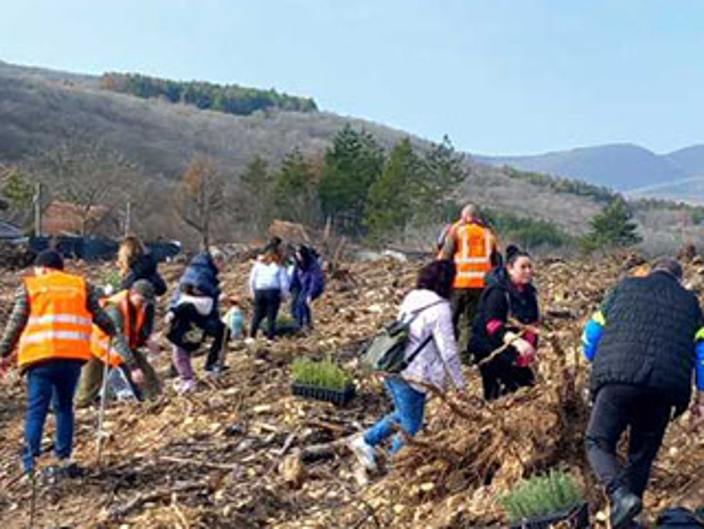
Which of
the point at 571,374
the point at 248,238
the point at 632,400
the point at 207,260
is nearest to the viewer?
the point at 632,400

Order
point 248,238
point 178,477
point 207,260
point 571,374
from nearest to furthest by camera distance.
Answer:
point 571,374, point 178,477, point 207,260, point 248,238

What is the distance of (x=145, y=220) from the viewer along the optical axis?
51.5 metres

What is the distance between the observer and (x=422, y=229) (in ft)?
164

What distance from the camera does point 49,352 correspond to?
343 inches

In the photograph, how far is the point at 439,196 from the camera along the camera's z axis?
49288 millimetres

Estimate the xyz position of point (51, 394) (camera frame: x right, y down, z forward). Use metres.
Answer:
(-1.98, 0.86, 9.08)

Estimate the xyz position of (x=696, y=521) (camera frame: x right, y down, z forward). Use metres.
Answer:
(1.38, 1.03, 5.38)

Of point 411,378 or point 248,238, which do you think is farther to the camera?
point 248,238

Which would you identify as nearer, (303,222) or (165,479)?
(165,479)

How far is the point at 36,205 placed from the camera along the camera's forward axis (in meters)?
49.3

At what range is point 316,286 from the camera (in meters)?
15.9

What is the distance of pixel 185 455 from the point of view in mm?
9487

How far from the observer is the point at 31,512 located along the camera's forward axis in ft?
28.1

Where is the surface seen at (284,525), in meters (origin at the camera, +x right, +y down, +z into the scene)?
(-0.40, 1.54, 8.02)

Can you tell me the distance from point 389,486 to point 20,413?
5488 millimetres

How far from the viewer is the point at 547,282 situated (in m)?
20.0

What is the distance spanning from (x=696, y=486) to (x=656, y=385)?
1360mm

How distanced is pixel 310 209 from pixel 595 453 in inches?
1715

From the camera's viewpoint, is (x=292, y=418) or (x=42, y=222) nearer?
(x=292, y=418)

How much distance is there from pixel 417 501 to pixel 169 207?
46.2 meters

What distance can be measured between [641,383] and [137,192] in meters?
49.0

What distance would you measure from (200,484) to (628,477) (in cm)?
332
